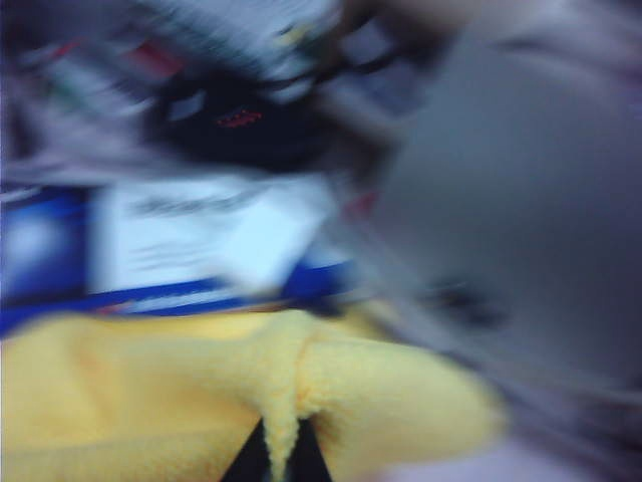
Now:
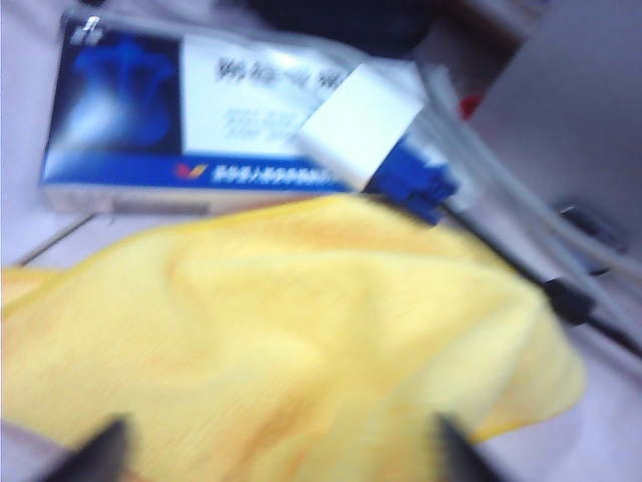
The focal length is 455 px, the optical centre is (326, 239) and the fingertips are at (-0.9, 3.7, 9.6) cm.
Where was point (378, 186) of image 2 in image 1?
[291, 291]
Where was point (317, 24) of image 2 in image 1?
[227, 154]
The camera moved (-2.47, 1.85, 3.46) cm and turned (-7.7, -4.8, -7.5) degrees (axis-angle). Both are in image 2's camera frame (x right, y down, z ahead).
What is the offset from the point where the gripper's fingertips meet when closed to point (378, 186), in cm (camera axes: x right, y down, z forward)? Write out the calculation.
Match in image 1: (291, 291)
Lens distortion: small
With the camera's turn undone = (291, 291) rotated by (7.7, 4.8, 7.5) degrees = (327, 227)
Disparity in x = 327 − 378 = -51 px
Pixels from centre = 327 − 326 = 1 px
Depth = (focal length × move right − pixels from centre × move ahead) ÷ disparity = (455 × (-2.47) − 1 × 3.46) ÷ (-51) = (-1123.85 − 3.46) ÷ (-51) = -1127.31 ÷ (-51) = 22.1 cm
Right of the camera = (x − centre x) × depth ÷ focal length = (378 − 326) × 22.1 ÷ 455 = 2.5 cm
Down from the camera = (y − centre y) × depth ÷ focal length = (186 − 239) × 22.1 ÷ 455 = -2.6 cm
Offset = (right, down, depth) − fingertips = (2.5, -2.6, 22.1) − (-0.9, 3.7, 9.6) = (3.4, -6.3, 12.5) cm
Between the fingers? no
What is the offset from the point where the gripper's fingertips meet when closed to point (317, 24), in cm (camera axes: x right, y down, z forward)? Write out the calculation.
Match in image 1: (227, 154)
Lens distortion: small
With the camera's turn undone = (227, 154) rotated by (7.7, 4.8, 7.5) degrees = (280, 80)
Disparity in y = 80 − 24 = 56 px
Pixels from centre = 80 − 239 = -159 px
Depth = (focal length × move down − pixels from centre × move ahead) ÷ disparity = (455 × 1.85 − (-159) × 3.46) ÷ 56 = (841.75 − (-550.14)) ÷ 56 = 1391.89 ÷ 56 = 24.9 cm
Right of the camera = (x − centre x) × depth ÷ focal length = (317 − 326) × 24.9 ÷ 455 = -0.5 cm
Down from the camera = (y − centre y) × depth ÷ focal length = (24 − 239) × 24.9 ÷ 455 = -11.8 cm
Offset = (right, down, depth) − fingertips = (-0.5, -11.8, 24.9) − (-0.9, 3.7, 9.6) = (0.4, -15.5, 15.3) cm
Between the fingers? no
